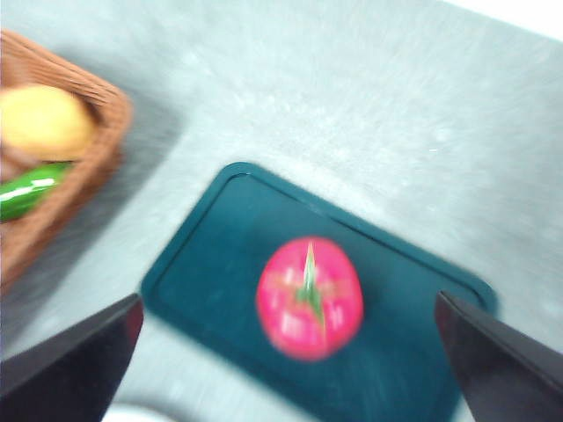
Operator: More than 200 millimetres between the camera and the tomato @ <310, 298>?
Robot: Yes.
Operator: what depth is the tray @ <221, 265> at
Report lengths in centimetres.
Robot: 33.9
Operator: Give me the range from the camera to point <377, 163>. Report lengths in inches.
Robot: 14.6
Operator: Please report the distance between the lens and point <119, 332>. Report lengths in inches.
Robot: 4.2
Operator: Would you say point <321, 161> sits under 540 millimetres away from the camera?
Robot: Yes.
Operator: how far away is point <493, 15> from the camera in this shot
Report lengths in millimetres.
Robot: 426
